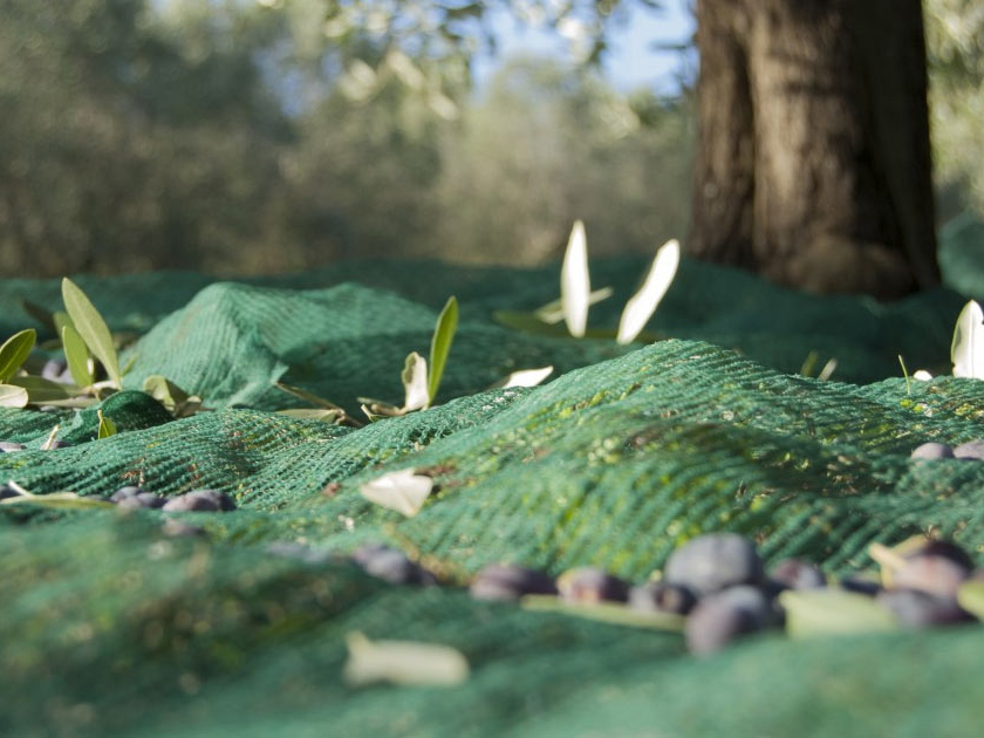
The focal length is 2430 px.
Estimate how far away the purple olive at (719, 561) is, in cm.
53.7
